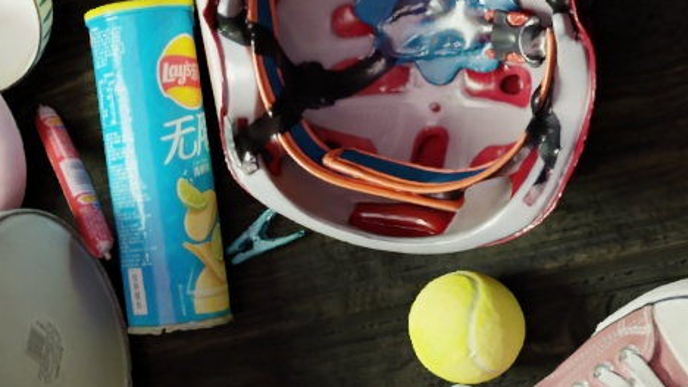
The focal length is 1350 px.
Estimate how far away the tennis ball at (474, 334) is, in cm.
78.6
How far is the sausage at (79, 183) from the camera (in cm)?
90.4
